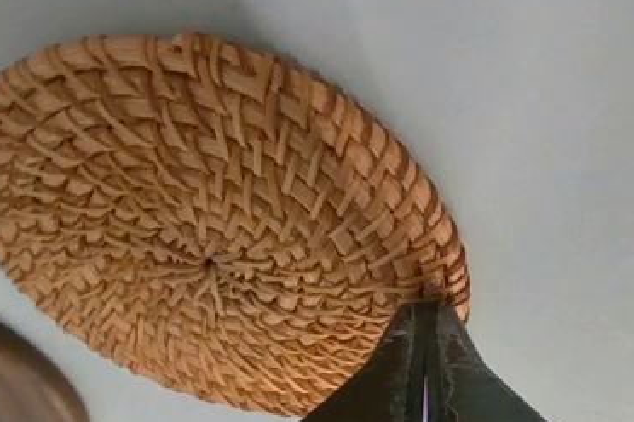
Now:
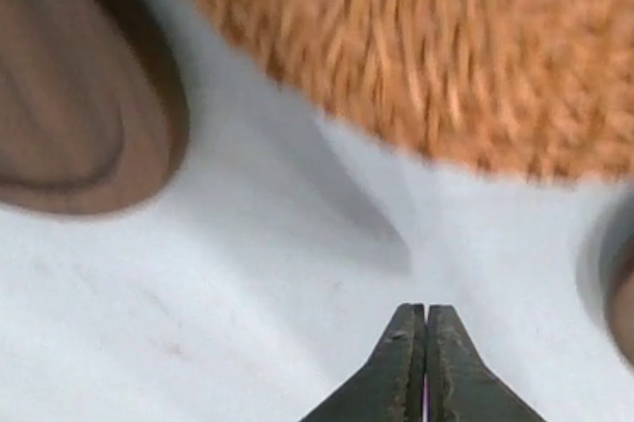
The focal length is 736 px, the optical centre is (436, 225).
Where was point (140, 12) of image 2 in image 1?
[57, 376]
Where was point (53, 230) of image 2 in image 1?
out of view
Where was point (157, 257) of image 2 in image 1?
out of view
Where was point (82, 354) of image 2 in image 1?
out of view
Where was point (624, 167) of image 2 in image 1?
out of view
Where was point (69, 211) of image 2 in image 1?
out of view
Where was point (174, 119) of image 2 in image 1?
out of view
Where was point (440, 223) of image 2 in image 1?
out of view
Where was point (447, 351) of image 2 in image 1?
on the gripper
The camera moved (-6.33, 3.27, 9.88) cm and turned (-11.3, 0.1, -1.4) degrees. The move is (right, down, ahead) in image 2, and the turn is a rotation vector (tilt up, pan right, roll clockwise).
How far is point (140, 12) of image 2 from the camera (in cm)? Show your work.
In image 1: (57, 376)
Lens distortion: small
With the camera's turn undone = (57, 376) rotated by (11.3, -0.1, 1.4) degrees = (61, 220)
Parallax in y = 220 - 12 = 208 px
Pixels from centre = 220 - 225 = -5 px
Depth = (focal length * move down - pixels from centre * move ahead) / parallax = (736 * 3.27 - (-5) * 9.88) / 208 = (2406.72 - (-49.4)) / 208 = 2456.12 / 208 = 11.8 cm
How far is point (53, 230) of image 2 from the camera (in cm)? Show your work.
In image 1: out of view, so can't triangulate
Depth by eye ≈ 18.1 cm
